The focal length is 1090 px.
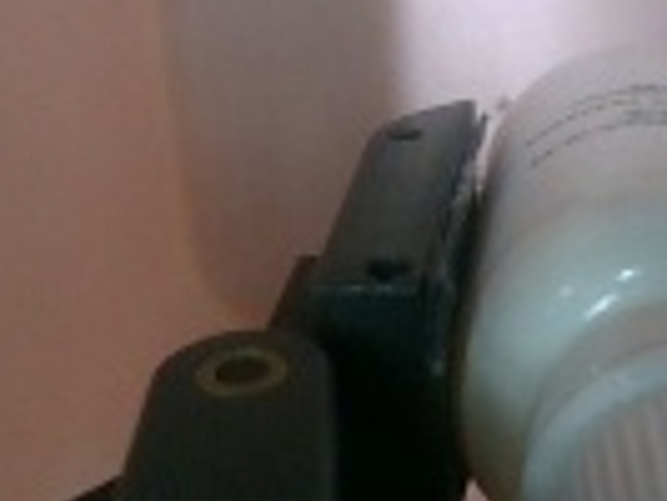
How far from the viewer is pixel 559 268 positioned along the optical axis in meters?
0.074

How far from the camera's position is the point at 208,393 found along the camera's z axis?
73mm

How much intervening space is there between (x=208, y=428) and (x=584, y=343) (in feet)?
0.080

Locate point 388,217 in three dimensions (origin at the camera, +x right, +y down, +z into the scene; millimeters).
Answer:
(5, -3, 86)

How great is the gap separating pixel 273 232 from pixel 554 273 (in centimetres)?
11.8

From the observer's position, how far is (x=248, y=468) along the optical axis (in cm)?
6.6

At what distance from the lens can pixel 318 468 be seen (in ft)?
0.215

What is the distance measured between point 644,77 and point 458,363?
0.033 m

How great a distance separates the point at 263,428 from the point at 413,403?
0.014m

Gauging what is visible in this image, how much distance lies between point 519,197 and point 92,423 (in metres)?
0.141

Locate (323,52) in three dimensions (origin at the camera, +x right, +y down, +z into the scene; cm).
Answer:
(-0.1, -3.2, 17.6)

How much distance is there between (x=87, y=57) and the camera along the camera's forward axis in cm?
18.1

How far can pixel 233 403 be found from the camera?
0.236 feet

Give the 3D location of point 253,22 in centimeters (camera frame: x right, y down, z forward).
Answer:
(-1.2, -3.6, 17.6)

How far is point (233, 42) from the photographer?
177mm

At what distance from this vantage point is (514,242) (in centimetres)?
7.9

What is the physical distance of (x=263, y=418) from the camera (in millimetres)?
70
